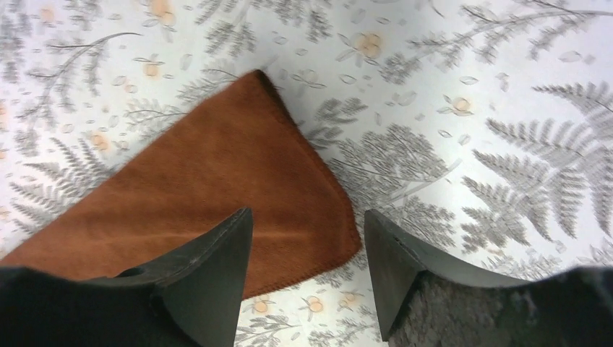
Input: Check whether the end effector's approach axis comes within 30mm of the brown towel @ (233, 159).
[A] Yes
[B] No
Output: B
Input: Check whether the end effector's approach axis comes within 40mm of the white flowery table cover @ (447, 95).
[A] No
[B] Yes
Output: A
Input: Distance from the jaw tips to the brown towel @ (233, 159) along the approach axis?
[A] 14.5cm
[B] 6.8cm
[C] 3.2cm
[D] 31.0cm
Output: B
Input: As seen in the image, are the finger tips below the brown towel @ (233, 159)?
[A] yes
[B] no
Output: A
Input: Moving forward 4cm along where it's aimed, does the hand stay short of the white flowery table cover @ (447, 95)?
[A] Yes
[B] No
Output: A
